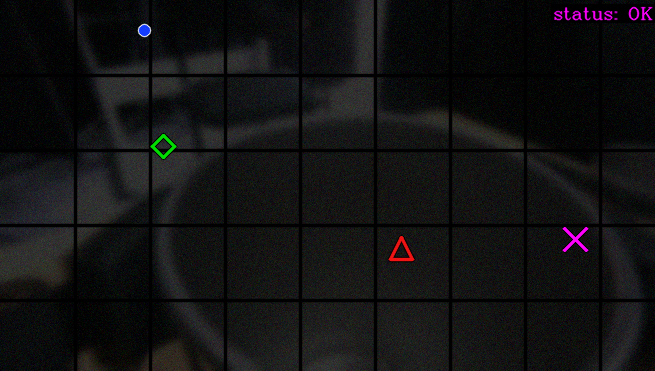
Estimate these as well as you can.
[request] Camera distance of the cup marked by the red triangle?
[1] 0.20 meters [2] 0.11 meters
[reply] 2
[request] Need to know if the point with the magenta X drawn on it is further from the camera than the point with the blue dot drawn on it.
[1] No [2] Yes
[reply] 1
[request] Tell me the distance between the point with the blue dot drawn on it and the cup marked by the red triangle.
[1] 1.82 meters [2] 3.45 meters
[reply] 1
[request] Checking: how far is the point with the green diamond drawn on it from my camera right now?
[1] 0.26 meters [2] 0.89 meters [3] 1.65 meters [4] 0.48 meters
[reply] 3
